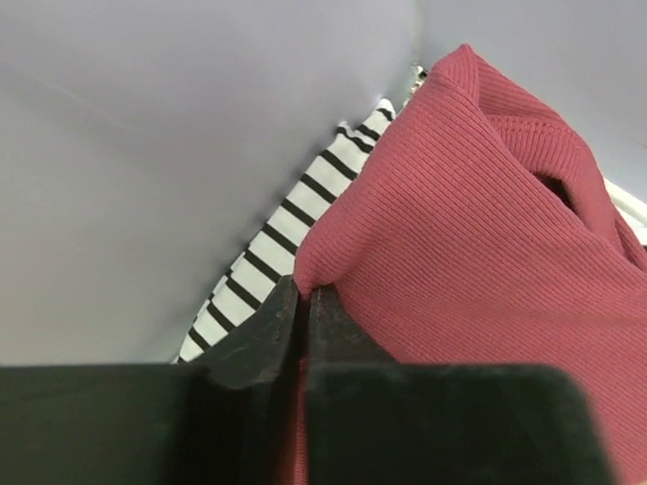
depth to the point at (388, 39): 0.230 m
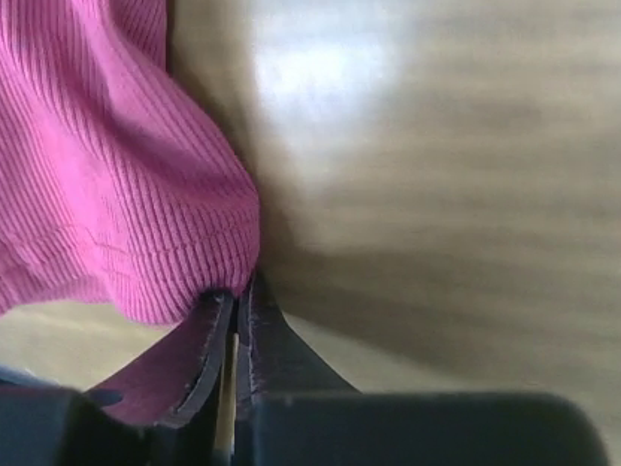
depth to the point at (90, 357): 0.204 m
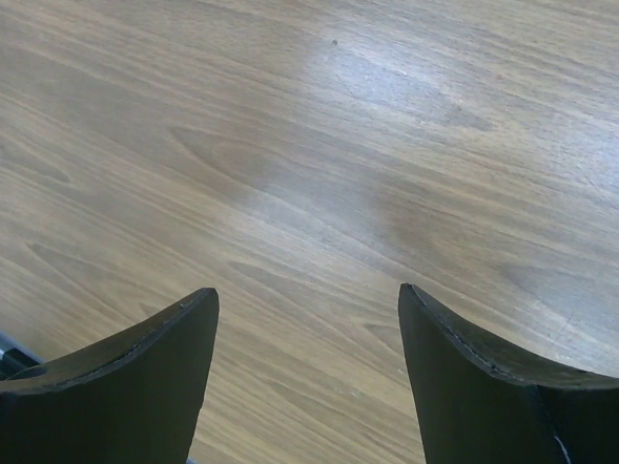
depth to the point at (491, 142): 0.206 m
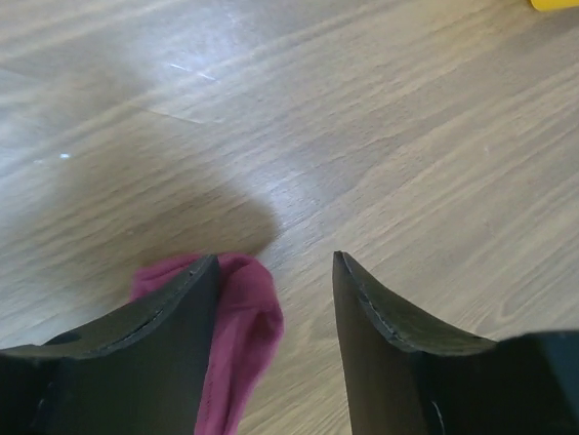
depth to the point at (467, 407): 0.045 m
